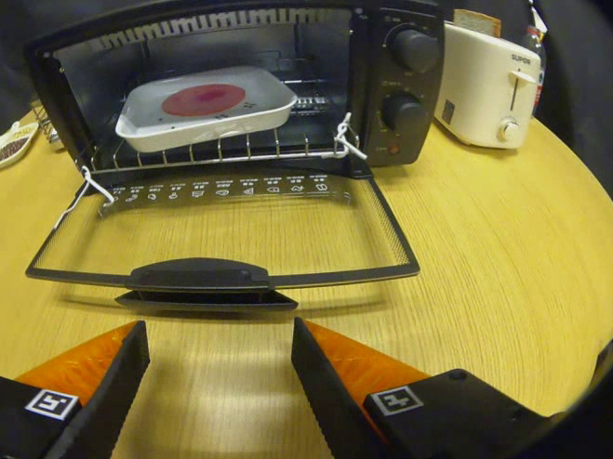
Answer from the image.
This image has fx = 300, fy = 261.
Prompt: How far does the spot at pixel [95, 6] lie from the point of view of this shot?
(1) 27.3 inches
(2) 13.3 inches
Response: 2

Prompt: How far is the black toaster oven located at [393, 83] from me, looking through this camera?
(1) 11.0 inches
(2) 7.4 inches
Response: 2

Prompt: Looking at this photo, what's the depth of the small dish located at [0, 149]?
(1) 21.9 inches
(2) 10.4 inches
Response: 2

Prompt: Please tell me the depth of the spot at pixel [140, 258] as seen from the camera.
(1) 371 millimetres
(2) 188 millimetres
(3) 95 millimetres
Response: 2

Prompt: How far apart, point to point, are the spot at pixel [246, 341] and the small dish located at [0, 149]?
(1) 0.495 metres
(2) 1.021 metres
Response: 1

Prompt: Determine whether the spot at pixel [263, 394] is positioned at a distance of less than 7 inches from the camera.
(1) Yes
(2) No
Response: 1

